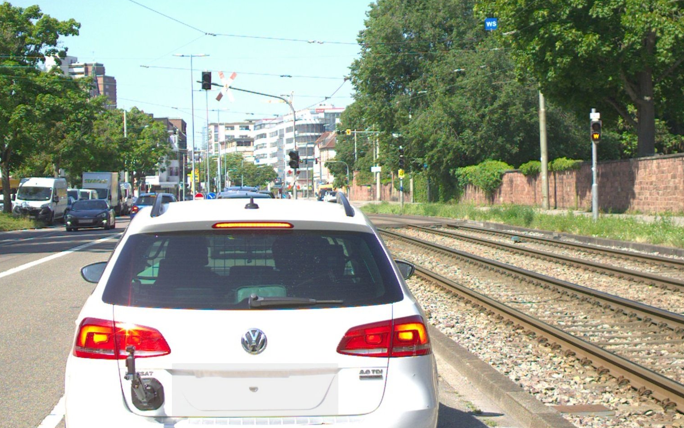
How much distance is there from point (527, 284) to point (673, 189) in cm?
3026

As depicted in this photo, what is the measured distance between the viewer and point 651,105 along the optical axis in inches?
2317

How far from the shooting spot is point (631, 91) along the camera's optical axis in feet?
190

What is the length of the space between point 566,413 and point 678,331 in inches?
244

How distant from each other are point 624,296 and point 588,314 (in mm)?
2499

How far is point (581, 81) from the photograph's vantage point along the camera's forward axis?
5584 centimetres

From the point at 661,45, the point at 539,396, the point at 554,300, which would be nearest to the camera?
the point at 539,396

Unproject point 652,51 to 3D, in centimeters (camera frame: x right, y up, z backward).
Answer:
(1164, 606, -5845)

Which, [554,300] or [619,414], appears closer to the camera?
[619,414]

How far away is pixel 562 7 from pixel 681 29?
211 inches

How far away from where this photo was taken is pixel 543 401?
10039mm

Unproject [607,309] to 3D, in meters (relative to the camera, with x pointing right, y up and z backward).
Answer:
(3.18, -1.13, -18.62)

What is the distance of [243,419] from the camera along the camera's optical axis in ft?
20.3

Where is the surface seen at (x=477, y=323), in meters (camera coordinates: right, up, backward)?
(1.44, -1.16, -16.50)

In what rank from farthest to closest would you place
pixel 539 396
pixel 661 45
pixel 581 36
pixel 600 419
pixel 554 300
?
pixel 661 45 → pixel 581 36 → pixel 554 300 → pixel 539 396 → pixel 600 419

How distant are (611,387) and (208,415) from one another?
5910mm

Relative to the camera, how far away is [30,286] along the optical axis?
23.6m

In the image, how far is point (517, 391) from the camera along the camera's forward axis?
10.6 m

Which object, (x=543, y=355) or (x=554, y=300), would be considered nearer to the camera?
(x=543, y=355)

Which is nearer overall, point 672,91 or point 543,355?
point 543,355

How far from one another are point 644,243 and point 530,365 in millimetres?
21163

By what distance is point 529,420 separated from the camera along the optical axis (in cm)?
986

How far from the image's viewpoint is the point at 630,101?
61065mm
